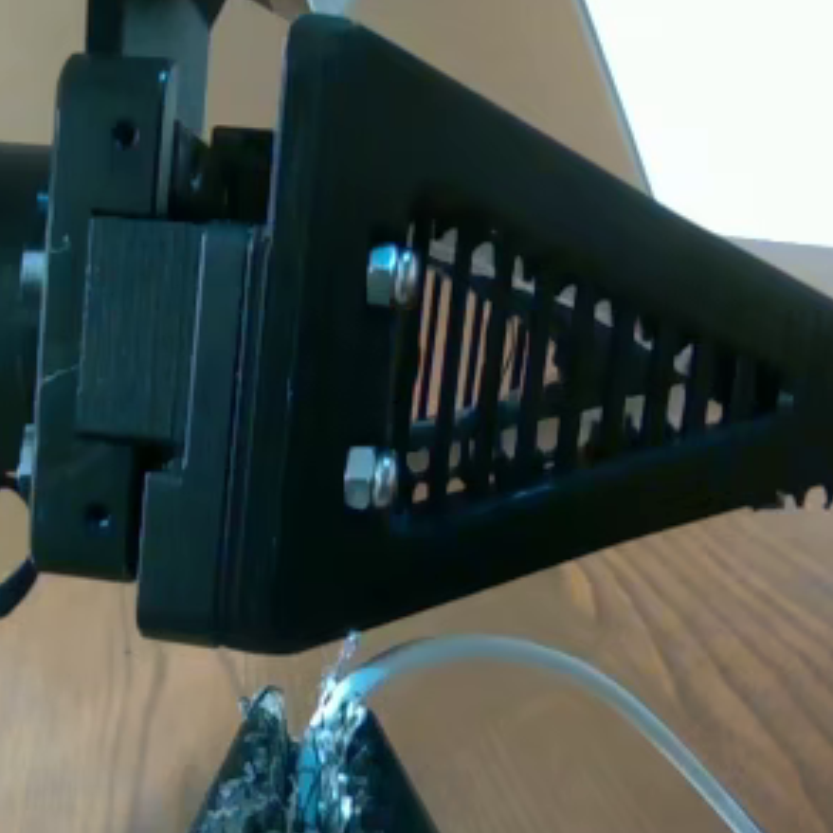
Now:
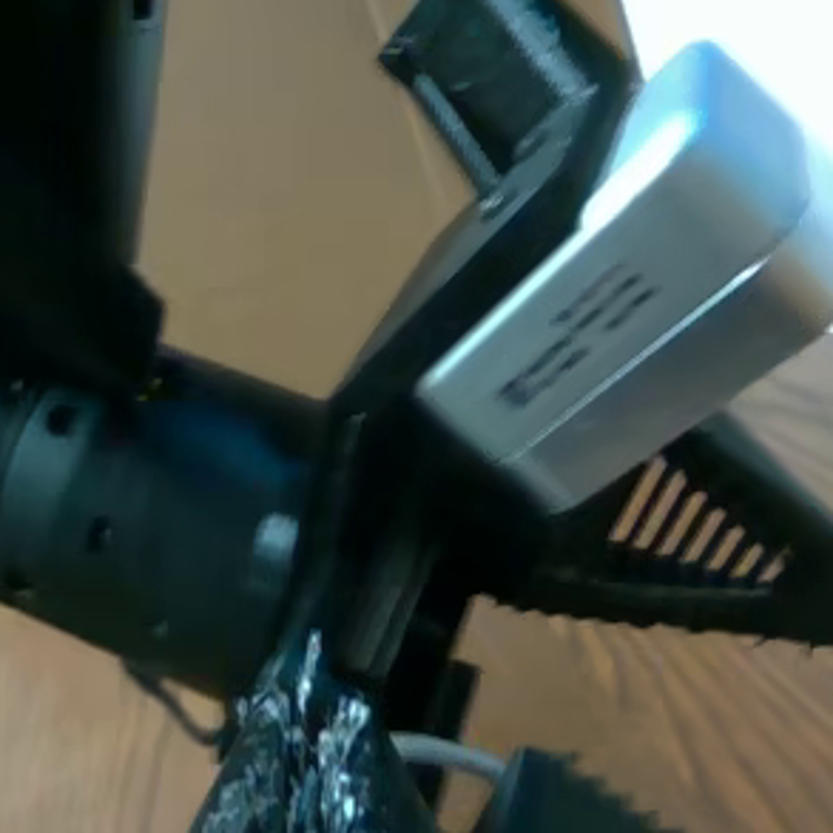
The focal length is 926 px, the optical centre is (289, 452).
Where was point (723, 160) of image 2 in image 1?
moved
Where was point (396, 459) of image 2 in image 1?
moved
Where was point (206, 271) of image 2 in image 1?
hidden
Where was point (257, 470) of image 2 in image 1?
moved
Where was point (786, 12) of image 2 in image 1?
out of view
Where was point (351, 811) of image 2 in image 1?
on the gripper
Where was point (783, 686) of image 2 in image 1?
[760, 592]
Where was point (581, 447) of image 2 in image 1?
moved
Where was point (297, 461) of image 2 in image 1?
moved
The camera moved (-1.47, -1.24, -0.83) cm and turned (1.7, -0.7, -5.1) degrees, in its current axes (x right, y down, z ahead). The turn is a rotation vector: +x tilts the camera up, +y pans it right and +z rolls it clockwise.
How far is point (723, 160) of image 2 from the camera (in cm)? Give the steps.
In image 1: it moved, so can't triangulate
Estimated depth ≈ 8.5 cm
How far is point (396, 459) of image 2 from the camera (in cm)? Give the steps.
In image 1: it moved, so can't triangulate
Estimated depth ≈ 13.0 cm
